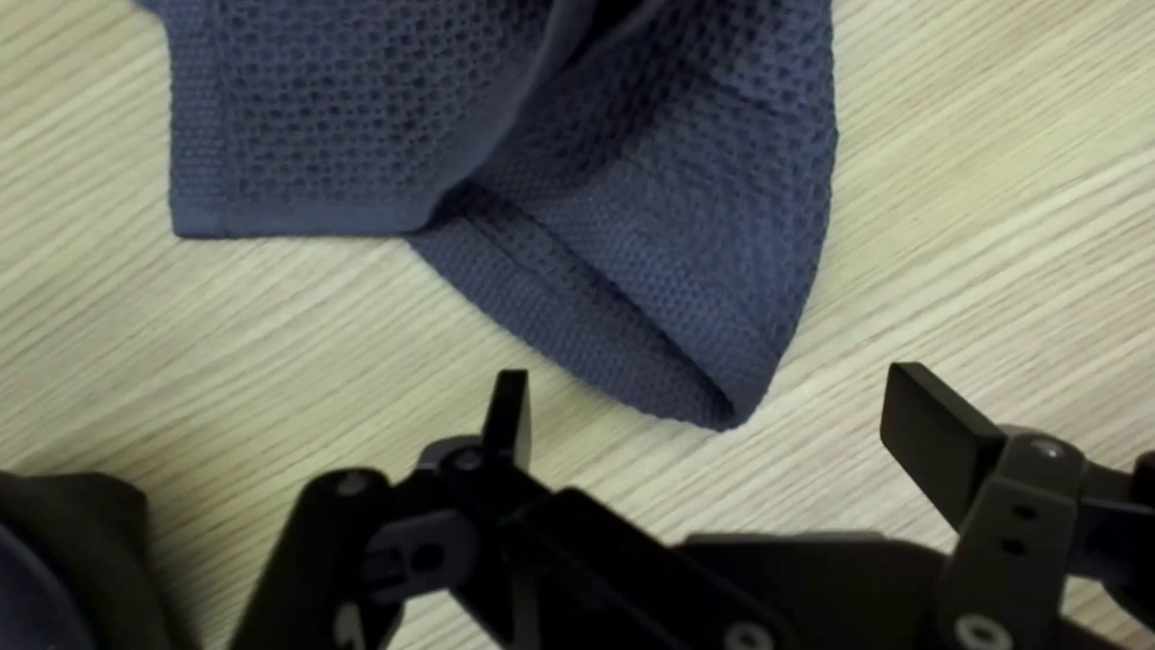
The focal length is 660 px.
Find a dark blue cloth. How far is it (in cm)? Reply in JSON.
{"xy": [583, 141], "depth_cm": 18.2}
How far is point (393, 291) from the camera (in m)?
0.196
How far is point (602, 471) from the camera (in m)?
0.197
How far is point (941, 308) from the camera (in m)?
0.198
